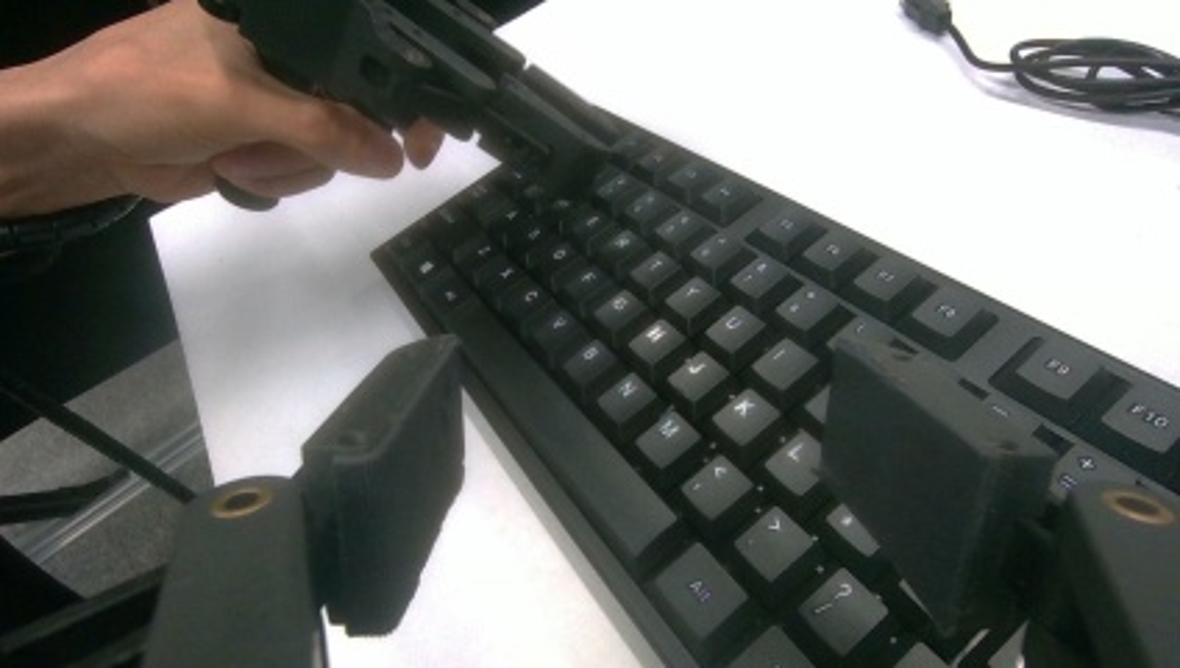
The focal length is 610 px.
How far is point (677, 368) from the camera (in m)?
0.18
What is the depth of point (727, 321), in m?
0.18
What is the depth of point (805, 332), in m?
0.17
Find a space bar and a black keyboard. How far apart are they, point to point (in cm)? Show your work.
Space bar: at (633, 519), depth ≈ 15.2 cm
Black keyboard: at (649, 304), depth ≈ 20.0 cm
Difference in the image plane ≈ 5.7 cm
Depth difference = 20.0 − 15.2 = 4.8 cm
Distance = √(difference in the image plane² + depth difference²) = √(5.7² + 4.8²) = 7.5 cm
